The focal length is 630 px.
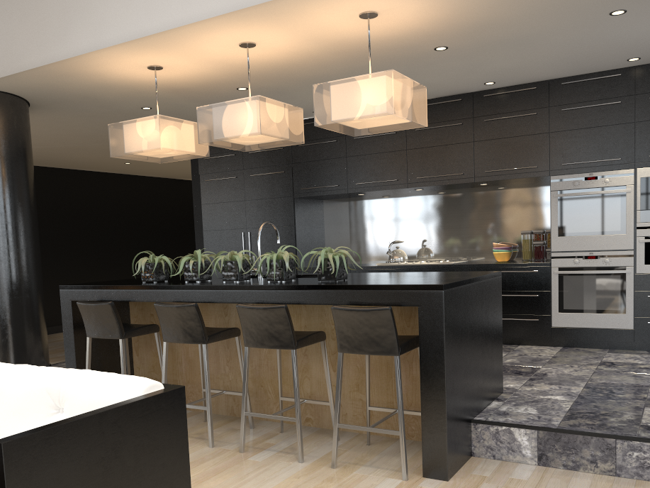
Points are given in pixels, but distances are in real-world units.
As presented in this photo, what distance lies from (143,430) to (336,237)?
18.8 ft

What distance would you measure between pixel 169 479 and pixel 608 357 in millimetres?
4244

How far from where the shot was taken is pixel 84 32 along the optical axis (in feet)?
15.1

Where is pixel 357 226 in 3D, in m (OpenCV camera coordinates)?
(0.40, -0.21, 7.78)

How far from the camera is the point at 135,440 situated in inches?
90.5

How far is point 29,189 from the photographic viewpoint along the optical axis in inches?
228

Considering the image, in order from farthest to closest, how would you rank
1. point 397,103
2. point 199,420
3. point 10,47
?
point 10,47
point 199,420
point 397,103

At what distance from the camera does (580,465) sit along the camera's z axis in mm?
3360

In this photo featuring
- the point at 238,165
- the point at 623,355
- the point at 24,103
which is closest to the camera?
the point at 623,355

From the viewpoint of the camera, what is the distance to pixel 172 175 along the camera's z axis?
1234 centimetres

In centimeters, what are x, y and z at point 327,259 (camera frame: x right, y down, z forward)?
(1, 10, 391)

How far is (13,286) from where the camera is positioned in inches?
217

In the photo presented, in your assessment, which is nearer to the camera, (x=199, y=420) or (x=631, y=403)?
(x=631, y=403)

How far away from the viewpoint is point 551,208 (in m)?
5.98

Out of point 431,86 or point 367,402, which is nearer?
point 367,402

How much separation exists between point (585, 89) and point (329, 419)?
381 cm

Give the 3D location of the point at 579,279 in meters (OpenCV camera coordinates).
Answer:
(2.38, 0.33, 5.86)

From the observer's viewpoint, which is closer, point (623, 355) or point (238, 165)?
point (623, 355)

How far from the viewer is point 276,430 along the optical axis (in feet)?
14.3

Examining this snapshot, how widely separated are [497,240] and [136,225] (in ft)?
24.3

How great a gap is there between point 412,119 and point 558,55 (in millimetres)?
1976

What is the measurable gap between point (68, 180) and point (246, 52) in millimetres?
6978

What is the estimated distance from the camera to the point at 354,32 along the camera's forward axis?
14.6 ft
